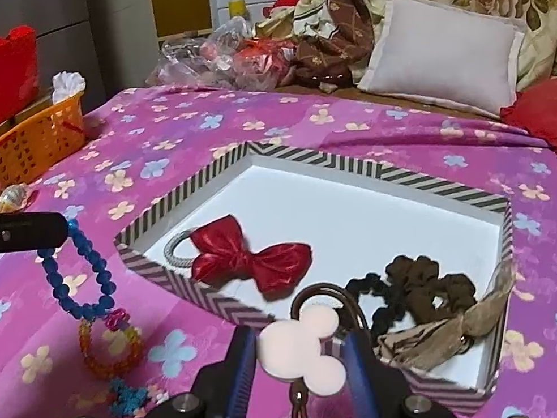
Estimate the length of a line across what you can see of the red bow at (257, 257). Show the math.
Real size ~ 10.6 cm
Opposite edges: (193, 243), (308, 268)
Apparent size = sqrt((308 - 193)**2 + (268 - 243)**2) = 118 px
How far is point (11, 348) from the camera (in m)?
0.241
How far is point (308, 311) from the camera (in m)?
0.130
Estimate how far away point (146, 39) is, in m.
1.325
